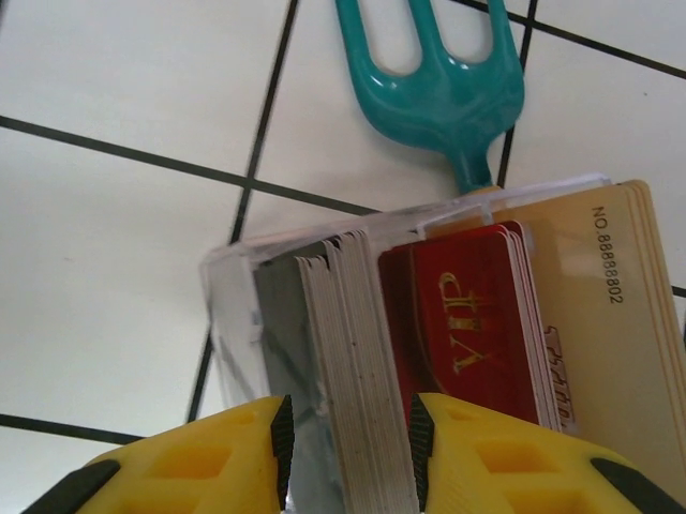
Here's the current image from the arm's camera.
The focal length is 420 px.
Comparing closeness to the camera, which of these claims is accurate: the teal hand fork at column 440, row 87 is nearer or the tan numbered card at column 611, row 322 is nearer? the tan numbered card is nearer
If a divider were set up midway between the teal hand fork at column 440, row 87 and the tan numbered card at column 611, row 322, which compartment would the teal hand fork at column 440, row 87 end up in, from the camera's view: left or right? left
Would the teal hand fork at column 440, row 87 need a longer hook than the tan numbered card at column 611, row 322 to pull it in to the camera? yes
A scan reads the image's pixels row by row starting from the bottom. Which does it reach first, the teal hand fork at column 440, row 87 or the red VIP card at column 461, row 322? the red VIP card
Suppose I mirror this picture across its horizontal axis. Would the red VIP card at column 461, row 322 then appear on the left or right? right
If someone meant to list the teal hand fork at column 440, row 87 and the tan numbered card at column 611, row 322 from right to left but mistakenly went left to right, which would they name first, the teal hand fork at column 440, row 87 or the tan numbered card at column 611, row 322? the teal hand fork
